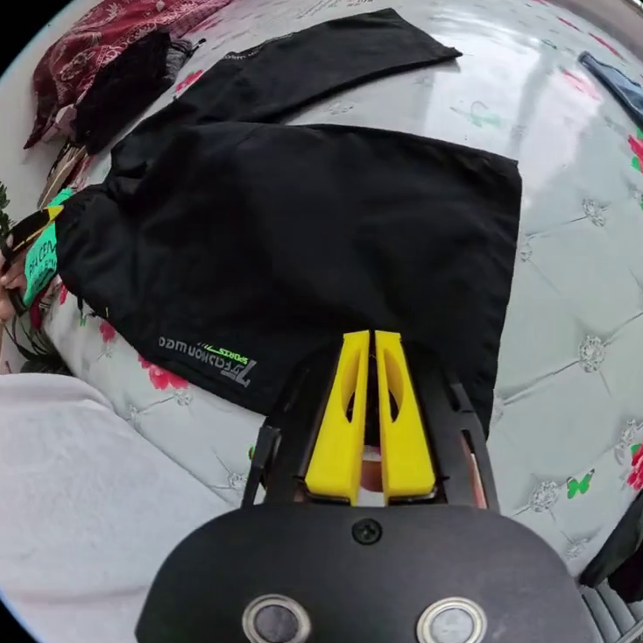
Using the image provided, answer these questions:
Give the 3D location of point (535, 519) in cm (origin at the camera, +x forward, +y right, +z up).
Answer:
(15.6, 24.4, -23.2)

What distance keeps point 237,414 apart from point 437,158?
38.1 centimetres

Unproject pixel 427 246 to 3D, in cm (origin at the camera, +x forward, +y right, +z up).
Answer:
(22.0, 10.1, 7.5)

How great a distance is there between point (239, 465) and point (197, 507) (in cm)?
13.8

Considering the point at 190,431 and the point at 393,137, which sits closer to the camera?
the point at 393,137

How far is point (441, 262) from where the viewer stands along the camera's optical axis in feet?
0.713

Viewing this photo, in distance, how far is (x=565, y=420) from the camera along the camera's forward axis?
16.4cm

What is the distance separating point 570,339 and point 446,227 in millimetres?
181

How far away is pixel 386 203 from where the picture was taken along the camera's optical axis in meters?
0.235

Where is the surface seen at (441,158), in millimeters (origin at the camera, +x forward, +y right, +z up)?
(227, 128, 189)

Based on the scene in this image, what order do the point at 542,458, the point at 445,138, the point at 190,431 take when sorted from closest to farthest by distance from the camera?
the point at 542,458, the point at 445,138, the point at 190,431

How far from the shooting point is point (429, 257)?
0.220m

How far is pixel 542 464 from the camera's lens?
0.166 meters

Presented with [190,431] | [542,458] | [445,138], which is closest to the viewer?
[542,458]

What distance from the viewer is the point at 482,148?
217 mm

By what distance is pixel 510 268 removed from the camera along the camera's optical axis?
201 mm

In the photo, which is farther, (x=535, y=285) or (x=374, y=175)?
(x=374, y=175)

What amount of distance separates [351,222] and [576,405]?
12.50 inches

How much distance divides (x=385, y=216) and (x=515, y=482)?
0.318m

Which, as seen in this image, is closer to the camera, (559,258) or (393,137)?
(559,258)

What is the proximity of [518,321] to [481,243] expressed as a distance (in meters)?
0.088

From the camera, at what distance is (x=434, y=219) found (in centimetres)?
21.9

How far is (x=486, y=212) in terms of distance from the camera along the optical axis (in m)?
0.211
